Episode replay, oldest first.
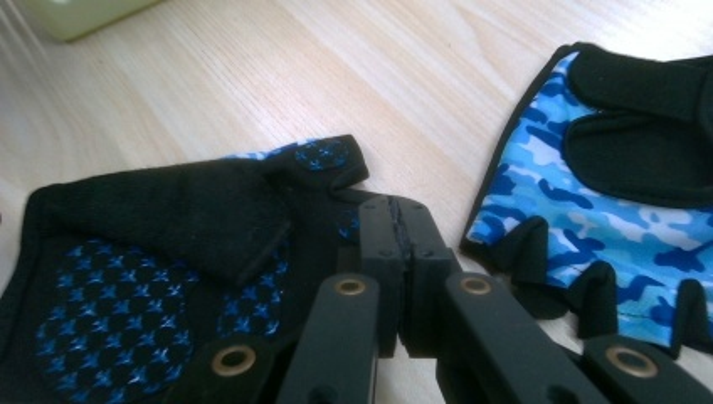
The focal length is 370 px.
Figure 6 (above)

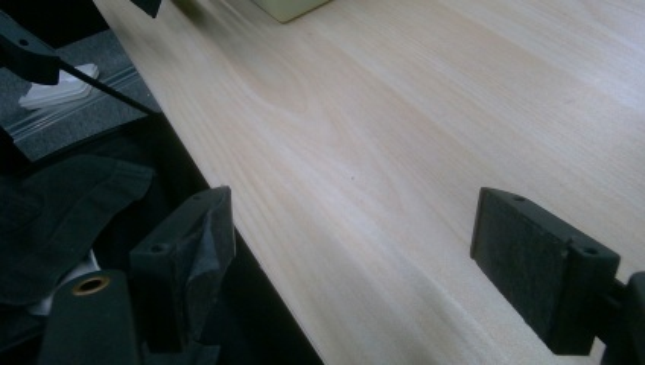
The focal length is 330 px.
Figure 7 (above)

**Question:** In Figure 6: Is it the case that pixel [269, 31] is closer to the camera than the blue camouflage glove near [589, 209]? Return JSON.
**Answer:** {"answer": false}

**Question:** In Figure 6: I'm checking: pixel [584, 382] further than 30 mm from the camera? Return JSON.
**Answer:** {"answer": true}

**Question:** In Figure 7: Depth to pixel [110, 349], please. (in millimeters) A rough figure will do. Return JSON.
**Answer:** {"answer_mm": 48}

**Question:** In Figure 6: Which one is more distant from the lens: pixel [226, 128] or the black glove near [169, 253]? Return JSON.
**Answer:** {"answer": "pixel [226, 128]"}

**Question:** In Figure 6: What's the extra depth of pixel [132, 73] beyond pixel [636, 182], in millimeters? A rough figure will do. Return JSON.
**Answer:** {"answer_mm": 35}

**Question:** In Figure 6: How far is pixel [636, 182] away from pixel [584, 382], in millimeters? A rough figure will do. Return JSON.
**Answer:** {"answer_mm": 114}

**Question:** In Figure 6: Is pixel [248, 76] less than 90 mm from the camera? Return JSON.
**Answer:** {"answer": false}

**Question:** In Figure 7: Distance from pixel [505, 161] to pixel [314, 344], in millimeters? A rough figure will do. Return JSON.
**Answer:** {"answer_mm": 118}

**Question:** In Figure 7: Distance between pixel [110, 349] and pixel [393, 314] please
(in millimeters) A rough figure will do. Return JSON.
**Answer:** {"answer_mm": 99}

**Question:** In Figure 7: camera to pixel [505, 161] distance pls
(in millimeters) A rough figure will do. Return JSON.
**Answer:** {"answer_mm": 155}

